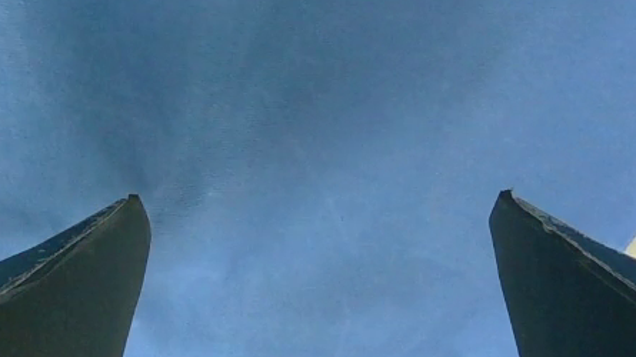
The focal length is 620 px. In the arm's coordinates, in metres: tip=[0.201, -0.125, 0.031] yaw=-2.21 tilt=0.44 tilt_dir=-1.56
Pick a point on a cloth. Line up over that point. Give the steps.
Cloth: pixel (307, 16)
Where the gripper would land: (288, 157)
Gap right in the image ~ 0.005 m
Gap up in the image ~ 0.040 m
Image right, in the arm's axes = (cos(yaw), sin(yaw)) = (cos(-2.21), sin(-2.21)) = (-0.597, -0.803)
Image up, in the arm's axes = (-sin(yaw), cos(yaw)) = (0.803, -0.597)
Move = gap right * image right + gap up * image up = 0.005 * (-0.597, -0.803) + 0.040 * (0.803, -0.597) = (0.029, -0.028) m
Target = tip + move = (0.201, -0.125) + (0.029, -0.028) = (0.230, -0.153) m
Distance to move = sqrt(0.029**2 + (-0.028)**2) = 0.040 m
Already lined up (within 0.02 m)? 0.040 >= 0.02, so no
